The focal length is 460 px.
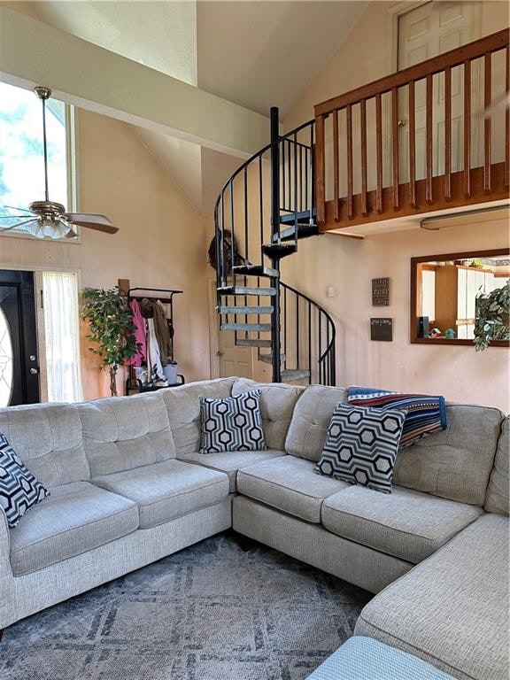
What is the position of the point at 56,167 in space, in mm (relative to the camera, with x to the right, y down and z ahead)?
(-2351, -2037, 5469)

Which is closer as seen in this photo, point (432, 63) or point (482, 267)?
point (432, 63)

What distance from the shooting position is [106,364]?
556 centimetres

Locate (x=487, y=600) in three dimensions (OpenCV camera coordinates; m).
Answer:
(0.74, 0.83, 1.47)

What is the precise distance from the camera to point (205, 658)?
1.85 metres

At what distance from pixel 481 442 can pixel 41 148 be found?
5.48 meters

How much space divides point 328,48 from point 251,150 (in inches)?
54.2

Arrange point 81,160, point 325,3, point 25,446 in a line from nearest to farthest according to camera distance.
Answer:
point 25,446 → point 325,3 → point 81,160

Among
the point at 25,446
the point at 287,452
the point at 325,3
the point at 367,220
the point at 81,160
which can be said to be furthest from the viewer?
the point at 81,160

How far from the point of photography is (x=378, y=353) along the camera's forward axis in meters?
5.02

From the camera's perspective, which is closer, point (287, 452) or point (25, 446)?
point (25, 446)

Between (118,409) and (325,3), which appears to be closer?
(118,409)

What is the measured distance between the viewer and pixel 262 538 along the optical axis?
2.59 m

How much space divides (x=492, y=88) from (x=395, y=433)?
133 inches

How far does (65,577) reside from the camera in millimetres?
2088

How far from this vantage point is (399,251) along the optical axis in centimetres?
481

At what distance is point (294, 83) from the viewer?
5.31m

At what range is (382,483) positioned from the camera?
237 centimetres

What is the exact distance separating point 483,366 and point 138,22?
183 inches

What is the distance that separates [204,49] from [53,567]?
4.60 m

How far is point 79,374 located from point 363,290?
3503 millimetres

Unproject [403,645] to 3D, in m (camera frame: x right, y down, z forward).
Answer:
(0.43, 0.89, 1.35)

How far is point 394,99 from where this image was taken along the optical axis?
11.9ft
